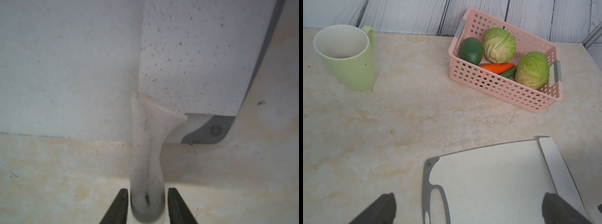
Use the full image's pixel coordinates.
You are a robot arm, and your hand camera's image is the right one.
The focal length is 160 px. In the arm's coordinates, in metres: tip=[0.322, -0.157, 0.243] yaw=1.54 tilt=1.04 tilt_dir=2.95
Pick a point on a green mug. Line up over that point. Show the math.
Green mug: pixel (350, 68)
Spot straight below the gripper: (430, 204)
Error right in the image ≈ -0.166 m
Error up in the image ≈ 0.190 m
Image right, in the arm's axes = (cos(yaw), sin(yaw)) = (cos(1.54), sin(1.54)) = (0.031, 1.000)
Image up, in the arm's axes = (-sin(yaw), cos(yaw)) = (-1.000, 0.031)
Move = error right × image right + error up × image up = -0.166 × (0.031, 1.000) + 0.190 × (-1.000, 0.031) = (-0.195, -0.160) m
Target = tip + move = (0.322, -0.157) + (-0.195, -0.160) = (0.127, -0.317) m
Length of the move = √((-0.195)² + (-0.160)²) = 0.252 m
Lined up before moving (within 0.02 m)? 0.252 ≥ 0.02, so no
